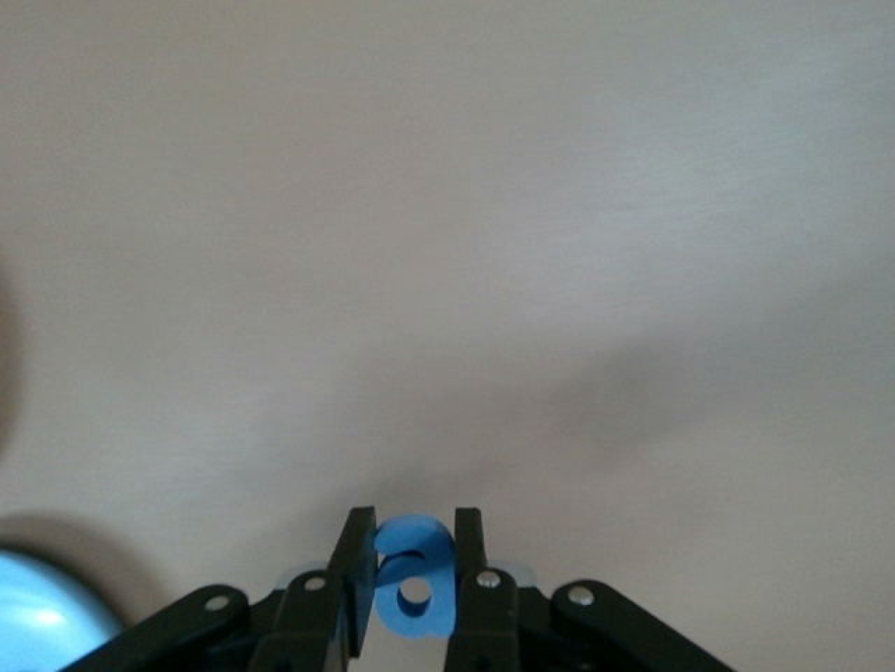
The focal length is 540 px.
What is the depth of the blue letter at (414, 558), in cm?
14.6
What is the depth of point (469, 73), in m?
0.235
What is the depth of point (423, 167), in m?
0.241
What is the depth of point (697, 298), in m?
0.225
